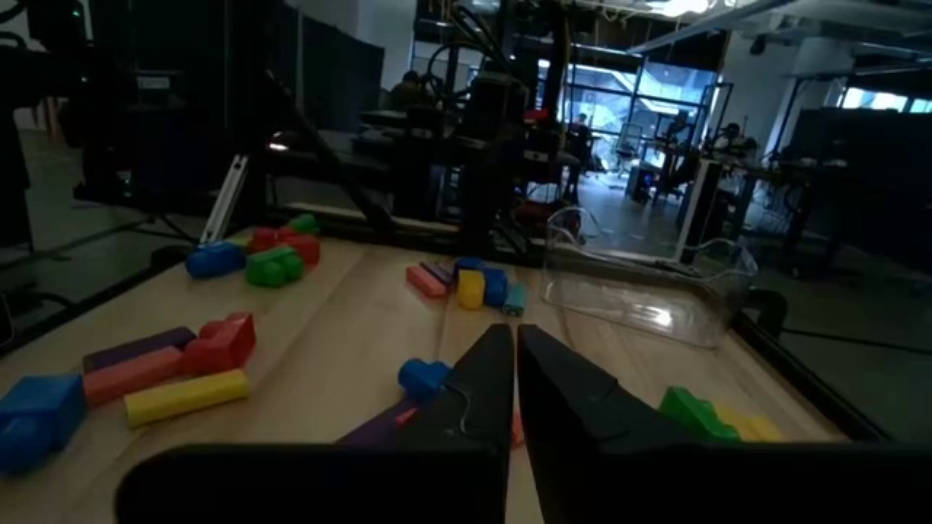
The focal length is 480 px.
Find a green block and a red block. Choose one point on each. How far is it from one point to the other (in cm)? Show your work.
Green block: pixel (277, 264), depth ≈ 55.5 cm
Red block: pixel (219, 354), depth ≈ 36.9 cm
Offset in the image plane ≈ 7.7 cm
Depth offset = 55.5 − 36.9 = 18.6 cm
Straight-line distance = √(offset in the image plane² + depth offset²) = √(7.7² + 18.6²) = 20.1 cm
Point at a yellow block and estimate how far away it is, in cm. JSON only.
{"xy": [166, 401], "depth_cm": 32.7}
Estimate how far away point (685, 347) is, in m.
0.568
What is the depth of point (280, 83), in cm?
69.5
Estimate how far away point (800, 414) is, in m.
0.461
